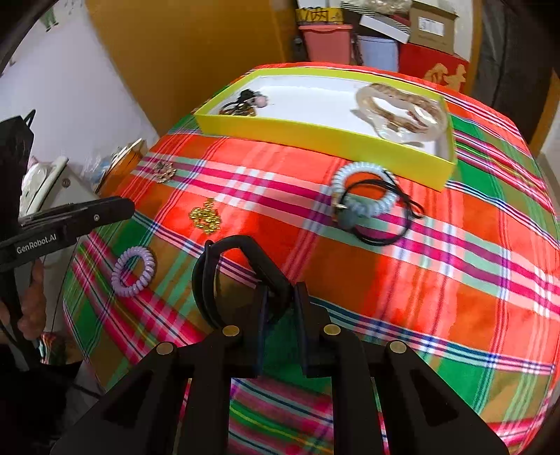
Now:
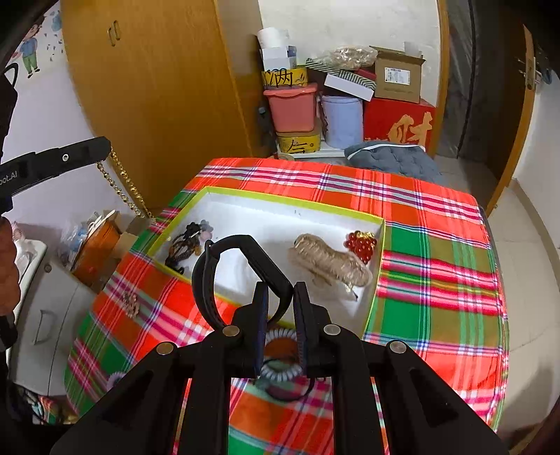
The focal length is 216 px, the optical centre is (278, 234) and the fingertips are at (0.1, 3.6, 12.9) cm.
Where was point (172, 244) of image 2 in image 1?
[221, 110]
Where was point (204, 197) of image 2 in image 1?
[255, 79]
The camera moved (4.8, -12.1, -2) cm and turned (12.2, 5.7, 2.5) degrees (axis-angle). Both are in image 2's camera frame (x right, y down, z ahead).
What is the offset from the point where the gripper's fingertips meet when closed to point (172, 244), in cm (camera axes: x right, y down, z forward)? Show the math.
Match in image 1: (221, 110)
Lens distortion: too large to triangulate
Estimated depth ≈ 28.8 cm
Right of the camera ≈ -15.5 cm
Down from the camera ≈ 1.4 cm
Offset = (right, down, depth) − fingertips = (-15.5, 1.4, 28.8) − (0.1, 3.6, 12.9) = (-15.6, -2.2, 15.9) cm
Would the fingertips close on that exact spot? no
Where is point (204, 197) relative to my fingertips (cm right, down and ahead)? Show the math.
Match in image 1: (255, 79)
Lens distortion: too large to triangulate
Estimated depth ≈ 34.2 cm
Right of the camera ≈ -12.3 cm
Down from the camera ≈ -6.3 cm
Offset = (right, down, depth) − fingertips = (-12.3, -6.3, 34.2) − (0.1, 3.6, 12.9) = (-12.4, -9.9, 21.3) cm
Would the fingertips close on that exact spot? no
